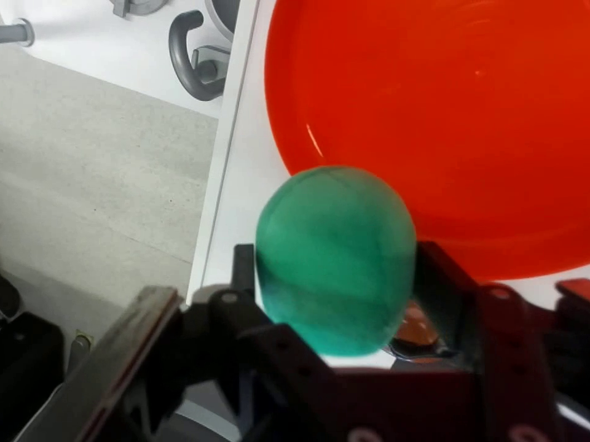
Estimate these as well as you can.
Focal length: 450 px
distance camera to the surface at (501, 259) (meters)	0.217
distance camera to the surface at (490, 165) (meters)	0.215
distance camera to the surface at (474, 121) (meters)	0.211
